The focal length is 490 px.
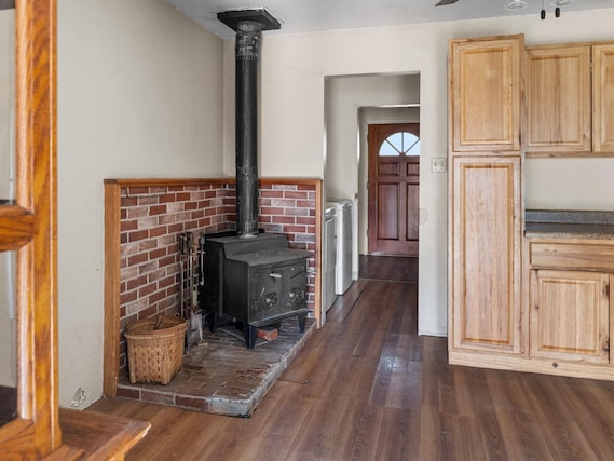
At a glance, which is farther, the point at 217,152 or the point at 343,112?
the point at 343,112

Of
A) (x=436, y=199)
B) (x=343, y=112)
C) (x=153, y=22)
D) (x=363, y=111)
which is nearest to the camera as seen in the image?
(x=153, y=22)

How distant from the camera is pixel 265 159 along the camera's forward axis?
402cm

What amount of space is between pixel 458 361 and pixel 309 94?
7.50 feet

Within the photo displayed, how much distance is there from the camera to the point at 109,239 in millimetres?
2585

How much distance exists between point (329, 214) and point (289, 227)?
0.59 meters

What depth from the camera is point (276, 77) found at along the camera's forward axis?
3962 millimetres

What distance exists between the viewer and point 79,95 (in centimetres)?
239

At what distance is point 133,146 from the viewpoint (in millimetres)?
2833

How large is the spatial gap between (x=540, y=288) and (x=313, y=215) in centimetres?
170

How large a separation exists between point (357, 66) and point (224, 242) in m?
1.72

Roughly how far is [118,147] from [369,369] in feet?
6.58

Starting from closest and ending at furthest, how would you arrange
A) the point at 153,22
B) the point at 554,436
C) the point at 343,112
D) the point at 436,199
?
the point at 554,436 → the point at 153,22 → the point at 436,199 → the point at 343,112

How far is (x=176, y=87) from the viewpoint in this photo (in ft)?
10.8

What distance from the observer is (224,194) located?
403 cm

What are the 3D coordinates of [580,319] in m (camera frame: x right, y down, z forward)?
(1.66, 0.54, 2.96)

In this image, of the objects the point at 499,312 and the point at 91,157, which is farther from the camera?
the point at 499,312

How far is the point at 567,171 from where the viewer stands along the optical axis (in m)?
3.49

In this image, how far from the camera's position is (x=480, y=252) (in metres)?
3.13

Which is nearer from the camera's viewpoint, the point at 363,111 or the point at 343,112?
the point at 343,112

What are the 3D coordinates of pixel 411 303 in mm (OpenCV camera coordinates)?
(1005, 705, 4684)

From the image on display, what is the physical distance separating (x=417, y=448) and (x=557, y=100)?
2.36 meters

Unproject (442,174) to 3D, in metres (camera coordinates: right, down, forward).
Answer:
(1.02, -0.42, 3.66)
